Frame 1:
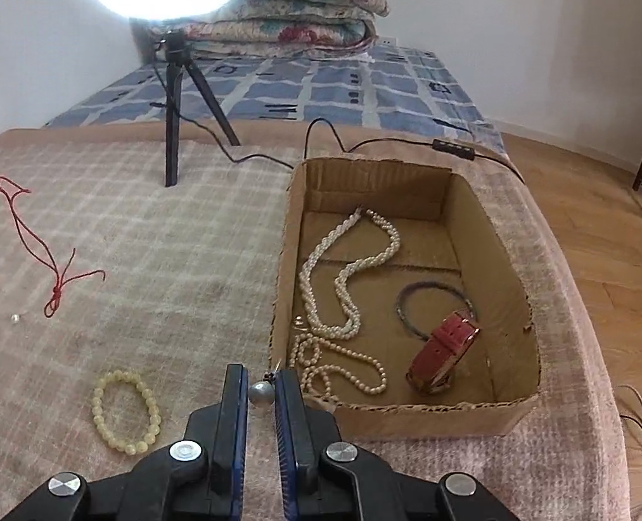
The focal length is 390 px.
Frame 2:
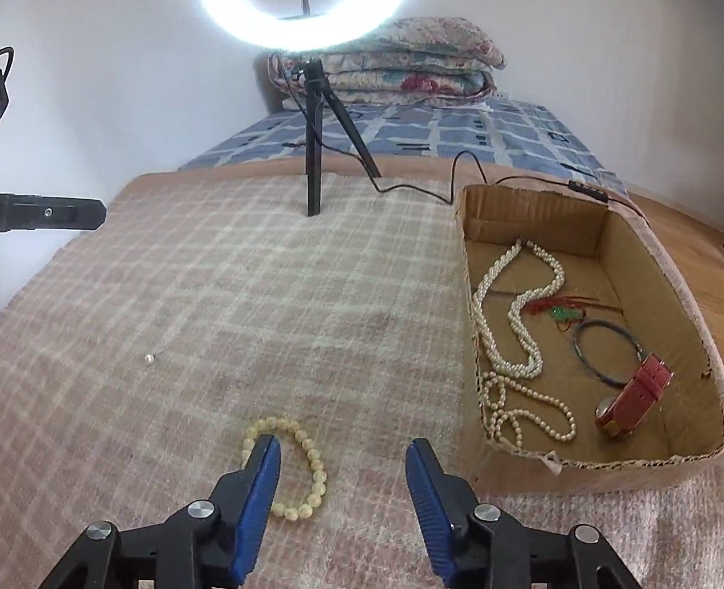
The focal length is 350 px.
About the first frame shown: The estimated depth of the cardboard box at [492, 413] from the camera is 19.1 cm.
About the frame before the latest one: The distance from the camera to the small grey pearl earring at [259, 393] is 11.7 cm.
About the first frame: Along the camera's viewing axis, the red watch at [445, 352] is 21.9 cm out.
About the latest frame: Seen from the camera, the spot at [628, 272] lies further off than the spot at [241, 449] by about 6.0 cm.
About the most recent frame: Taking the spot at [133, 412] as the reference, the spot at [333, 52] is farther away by 72.4 cm.
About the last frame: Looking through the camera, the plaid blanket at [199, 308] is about 30.0 cm away.
